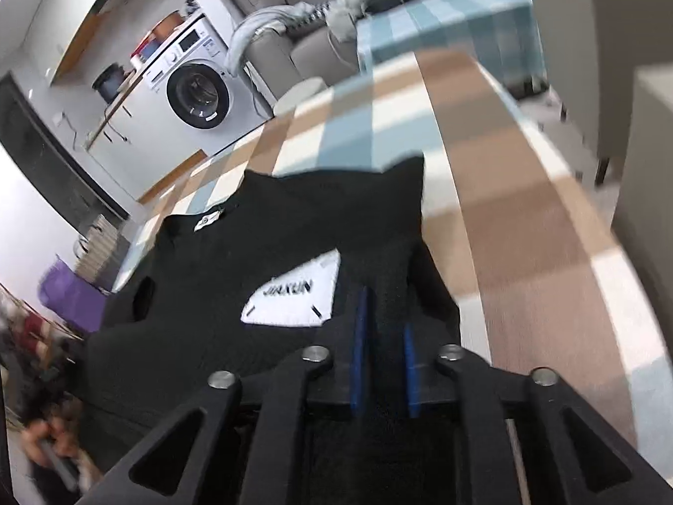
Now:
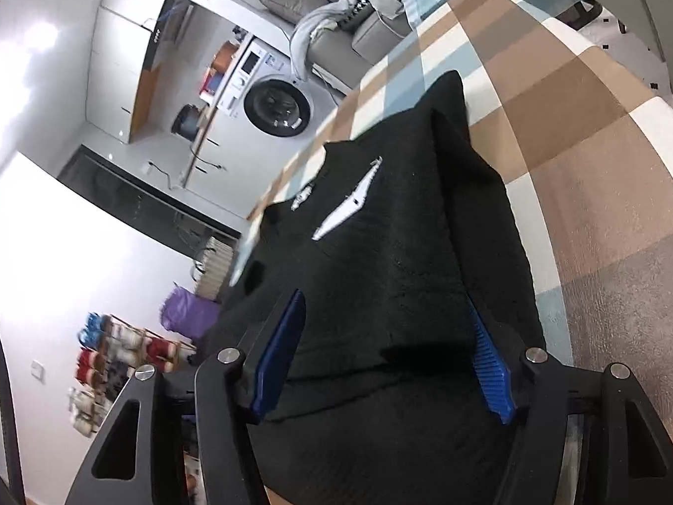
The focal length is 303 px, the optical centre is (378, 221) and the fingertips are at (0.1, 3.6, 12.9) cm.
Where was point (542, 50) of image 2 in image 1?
[514, 158]
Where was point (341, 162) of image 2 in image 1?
[260, 200]
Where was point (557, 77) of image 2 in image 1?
[525, 197]
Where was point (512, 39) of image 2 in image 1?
[483, 131]
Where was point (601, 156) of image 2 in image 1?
[554, 296]
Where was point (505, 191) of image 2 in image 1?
[457, 316]
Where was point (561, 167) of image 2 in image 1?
[513, 295]
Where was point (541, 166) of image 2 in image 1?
[494, 289]
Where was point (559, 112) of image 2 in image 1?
[522, 238]
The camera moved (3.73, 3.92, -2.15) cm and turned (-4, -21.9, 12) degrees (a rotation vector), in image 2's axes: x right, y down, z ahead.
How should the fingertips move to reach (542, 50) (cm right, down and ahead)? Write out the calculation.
Same point in image 1: (514, 158)
Lens distortion: too large to triangulate
Estimated depth: about 17.5 cm
Right of the camera: about 12.3 cm
Down from the camera: about -12.7 cm
Offset = (right, down, depth) - fingertips = (12.3, -12.7, 17.5) - (0.1, 3.6, 12.9) = (12.2, -16.3, 4.6) cm
Between the fingers? no
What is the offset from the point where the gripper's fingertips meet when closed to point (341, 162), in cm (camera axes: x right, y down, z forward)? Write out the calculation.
Same point in image 1: (260, 200)
Lens distortion: too large to triangulate
Estimated depth: about 33.7 cm
Right of the camera = (x - centre x) * depth / focal length = (341 - 378) * 33.7 / 303 = -4.1 cm
Down from the camera = (y - centre y) * depth / focal length = (162 - 221) * 33.7 / 303 = -6.6 cm
Offset = (right, down, depth) - fingertips = (-4.1, -6.6, 33.7) - (0.1, 3.6, 12.9) = (-4.2, -10.2, 20.8) cm
Between the fingers? no
